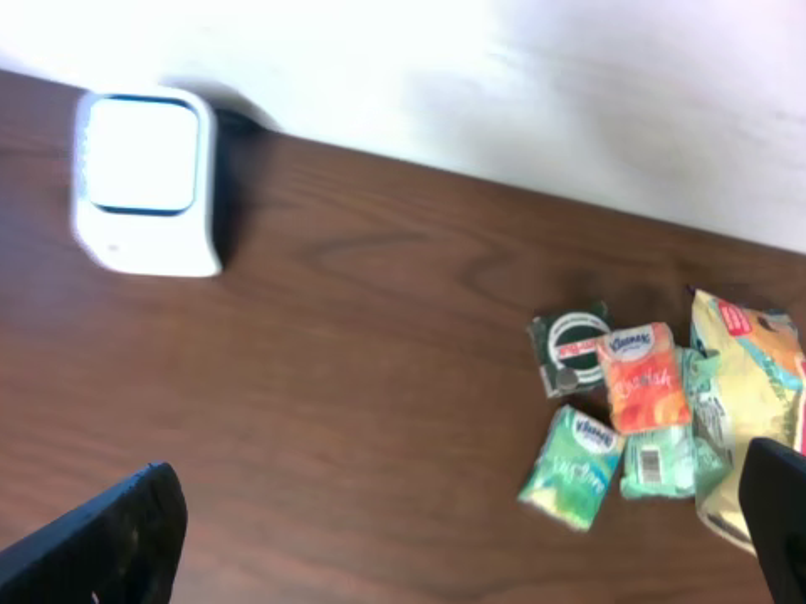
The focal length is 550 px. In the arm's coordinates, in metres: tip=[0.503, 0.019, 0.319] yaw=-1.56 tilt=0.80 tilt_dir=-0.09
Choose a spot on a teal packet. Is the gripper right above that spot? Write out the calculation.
Teal packet: pixel (578, 460)
Where the gripper would land: (400, 507)
Gap right in the picture ≈ 0.126 m
Gap up in the picture ≈ 0.033 m
Picture right, in the arm's axes = (cos(yaw), sin(yaw)) = (cos(-1.56), sin(-1.56)) = (0.011, -1.000)
Picture up, in the arm's axes = (-sin(yaw), cos(yaw)) = (1.000, 0.011)
Move = gap right × picture right + gap up × picture up = 0.126 × (0.011, -1.000) + 0.033 × (1.000, 0.011) = (0.034, -0.126) m
Target = tip + move = (0.503, 0.019) + (0.034, -0.126) = (0.537, -0.107) m
Distance to move = √(0.034² + (-0.126)²) = 0.131 m
Lined up (within 0.02 m)? 0.131 ≥ 0.02, so no
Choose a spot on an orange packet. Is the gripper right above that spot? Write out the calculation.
Orange packet: pixel (633, 351)
Where the gripper would land: (400, 507)
Gap right in the picture ≈ 0.163 m
Gap up in the picture ≈ 0.107 m
Picture right, in the arm's axes = (cos(yaw), sin(yaw)) = (cos(-1.56), sin(-1.56)) = (0.011, -1.000)
Picture up, in the arm's axes = (-sin(yaw), cos(yaw)) = (1.000, 0.011)
Move = gap right × picture right + gap up × picture up = 0.163 × (0.011, -1.000) + 0.107 × (1.000, 0.011) = (0.109, -0.162) m
Target = tip + move = (0.503, 0.019) + (0.109, -0.162) = (0.612, -0.143) m
Distance to move = √(0.109² + (-0.162)²) = 0.195 m
Lined up (within 0.02 m)? 0.195 ≥ 0.02, so no
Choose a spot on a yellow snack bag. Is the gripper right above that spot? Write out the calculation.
Yellow snack bag: pixel (761, 400)
Where the gripper would land: (400, 507)
Gap right in the picture ≈ 0.257 m
Gap up in the picture ≈ 0.074 m
Picture right, in the arm's axes = (cos(yaw), sin(yaw)) = (cos(-1.56), sin(-1.56)) = (0.011, -1.000)
Picture up, in the arm's axes = (-sin(yaw), cos(yaw)) = (1.000, 0.011)
Move = gap right × picture right + gap up × picture up = 0.257 × (0.011, -1.000) + 0.074 × (1.000, 0.011) = (0.077, -0.256) m
Target = tip + move = (0.503, 0.019) + (0.077, -0.256) = (0.580, -0.237) m
Distance to move = √(0.077² + (-0.256)²) = 0.267 m
Lined up (within 0.02 m)? 0.267 ≥ 0.02, so no
